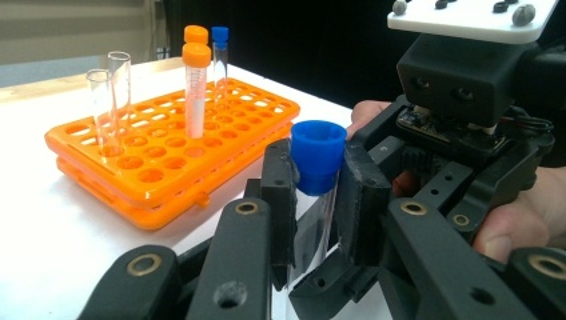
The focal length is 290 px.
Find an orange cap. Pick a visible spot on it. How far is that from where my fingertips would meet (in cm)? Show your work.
Where the fingertips would meet: at (308, 165), depth: about 11.2 cm
Orange cap: at (195, 50), depth: about 21.3 cm
Forward = object depth - fingertip depth = 21.3 - 11.2 = 10.1 cm
Right of the fingertips: about -7.4 cm
Down from the fingertips: about -8.3 cm
Total distance = sqrt(forward^2 + right^2 + down^2) = sqrt(10.1^2 + (-7.4)^2 + (-8.3)^2) = 15.0 cm
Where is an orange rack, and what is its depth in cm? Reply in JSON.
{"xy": [152, 179], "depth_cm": 21.7}
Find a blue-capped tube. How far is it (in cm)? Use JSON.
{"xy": [321, 148], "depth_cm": 9.2}
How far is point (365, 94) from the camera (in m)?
1.093
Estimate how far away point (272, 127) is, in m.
0.317
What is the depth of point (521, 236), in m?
0.108
